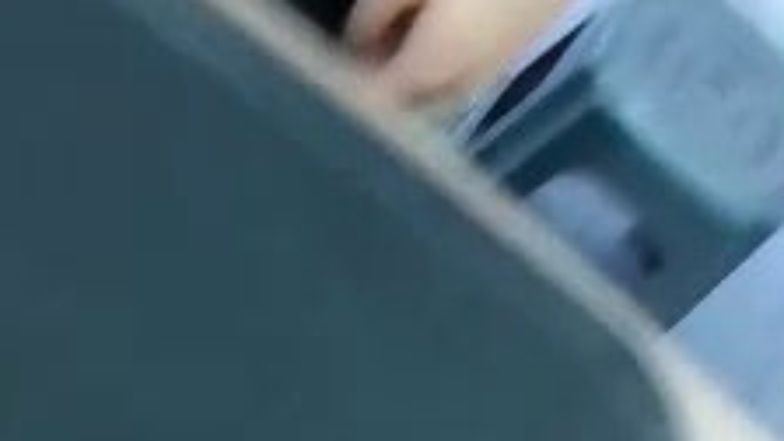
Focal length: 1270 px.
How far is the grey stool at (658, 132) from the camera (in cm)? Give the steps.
True size: about 27.8 cm
Edges: (561, 47), (772, 231)
Size in pixels = sqrt((772 - 561)^2 + (231 - 47)^2) = 280 px
Depth = focal length * true size / size in pixels = 1270 * 27.8 / 280 = 126.1 cm
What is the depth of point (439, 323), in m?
0.46
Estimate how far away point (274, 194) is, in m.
0.46
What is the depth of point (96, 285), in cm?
42.0
